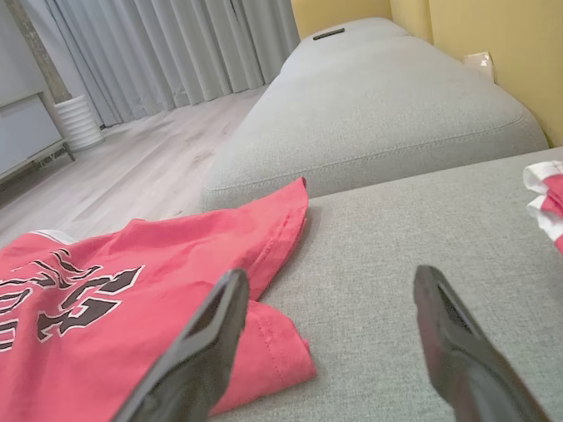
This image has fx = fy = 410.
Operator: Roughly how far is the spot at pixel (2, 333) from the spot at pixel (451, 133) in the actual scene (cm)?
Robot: 56.0 centimetres
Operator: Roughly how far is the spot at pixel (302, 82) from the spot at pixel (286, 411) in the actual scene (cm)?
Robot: 96.7 centimetres
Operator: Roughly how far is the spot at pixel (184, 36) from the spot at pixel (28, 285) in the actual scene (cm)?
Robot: 373.9 centimetres
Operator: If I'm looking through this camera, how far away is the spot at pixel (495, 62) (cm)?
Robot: 79.2 centimetres
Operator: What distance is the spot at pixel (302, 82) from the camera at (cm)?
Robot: 106.1 centimetres
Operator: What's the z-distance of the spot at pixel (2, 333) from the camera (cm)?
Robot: 30.6 centimetres
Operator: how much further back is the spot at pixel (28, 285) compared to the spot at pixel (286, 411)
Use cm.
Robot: 15.7 centimetres
